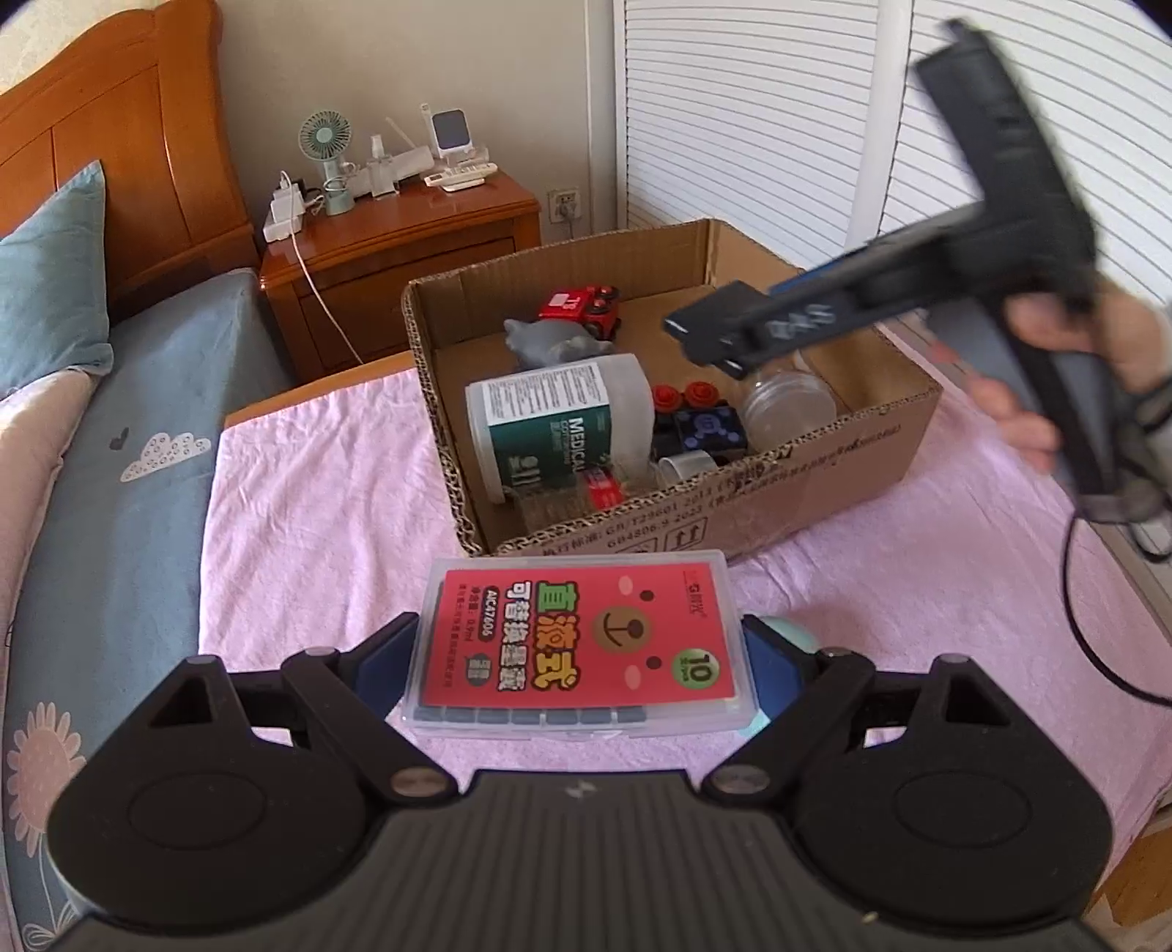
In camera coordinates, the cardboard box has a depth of 23.3 cm.
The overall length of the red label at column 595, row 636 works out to 7.4 cm.
